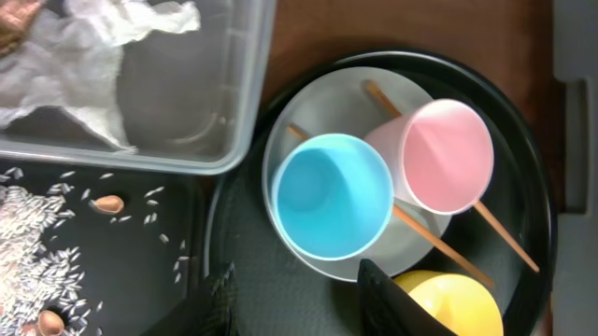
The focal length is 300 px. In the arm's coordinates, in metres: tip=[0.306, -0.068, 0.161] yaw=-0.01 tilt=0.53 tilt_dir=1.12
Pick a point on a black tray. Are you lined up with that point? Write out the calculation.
Black tray: at (295, 302)
Going straight down, the gripper lands at: (250, 211)
Gap right in the image ≈ 0.041 m
Gap up in the image ≈ -0.084 m
Image right, in the arm's axes = (cos(yaw), sin(yaw)) = (cos(-0.01), sin(-0.01)) = (1.000, -0.010)
Image up, in the arm's axes = (-sin(yaw), cos(yaw)) = (0.010, 1.000)
Move = gap right × image right + gap up × image up = 0.041 × (1.000, -0.010) + (-0.084) × (0.010, 1.000) = (0.040, -0.084) m
Goal = tip + move = (0.306, -0.068) + (0.040, -0.084) = (0.346, -0.152) m
Length of the move = √(0.040² + (-0.084)²) = 0.093 m
Lined up (within 0.02 m)? 0.093 ≥ 0.02, so no
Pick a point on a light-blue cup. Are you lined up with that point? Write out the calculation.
Light-blue cup: at (333, 180)
Going straight down, the gripper lands at: (250, 211)
Gap right in the image ≈ 0.070 m
Gap up in the image ≈ 0.027 m
Image right, in the arm's axes = (cos(yaw), sin(yaw)) = (cos(-0.01), sin(-0.01)) = (1.000, -0.010)
Image up, in the arm's axes = (-sin(yaw), cos(yaw)) = (0.010, 1.000)
Move = gap right × image right + gap up × image up = 0.070 × (1.000, -0.010) + 0.027 × (0.010, 1.000) = (0.070, 0.026) m
Goal = tip + move = (0.306, -0.068) + (0.070, 0.026) = (0.376, -0.042) m
Length of the move = √(0.070² + 0.026²) = 0.075 m
Lined up (within 0.02 m)? 0.075 ≥ 0.02, so no
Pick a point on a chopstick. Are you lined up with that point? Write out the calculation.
Chopstick: at (372, 88)
Going straight down, the gripper lands at: (250, 211)
Gap right in the image ≈ 0.107 m
Gap up in the image ≈ 0.111 m
Image right, in the arm's axes = (cos(yaw), sin(yaw)) = (cos(-0.01), sin(-0.01)) = (1.000, -0.010)
Image up, in the arm's axes = (-sin(yaw), cos(yaw)) = (0.010, 1.000)
Move = gap right × image right + gap up × image up = 0.107 × (1.000, -0.010) + 0.111 × (0.010, 1.000) = (0.108, 0.110) m
Goal = tip + move = (0.306, -0.068) + (0.108, 0.110) = (0.414, 0.042) m
Length of the move = √(0.108² + 0.110²) = 0.154 m
Lined up (within 0.02 m)? 0.154 ≥ 0.02, so no
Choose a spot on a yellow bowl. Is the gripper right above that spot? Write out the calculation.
Yellow bowl: at (451, 295)
Going straight down, the gripper lands at: (250, 211)
Gap right in the image ≈ 0.178 m
Gap up in the image ≈ -0.076 m
Image right, in the arm's axes = (cos(yaw), sin(yaw)) = (cos(-0.01), sin(-0.01)) = (1.000, -0.010)
Image up, in the arm's axes = (-sin(yaw), cos(yaw)) = (0.010, 1.000)
Move = gap right × image right + gap up × image up = 0.178 × (1.000, -0.010) + (-0.076) × (0.010, 1.000) = (0.177, -0.078) m
Goal = tip + move = (0.306, -0.068) + (0.177, -0.078) = (0.483, -0.146) m
Length of the move = √(0.177² + (-0.078)²) = 0.193 m
Lined up (within 0.02 m)? 0.193 ≥ 0.02, so no
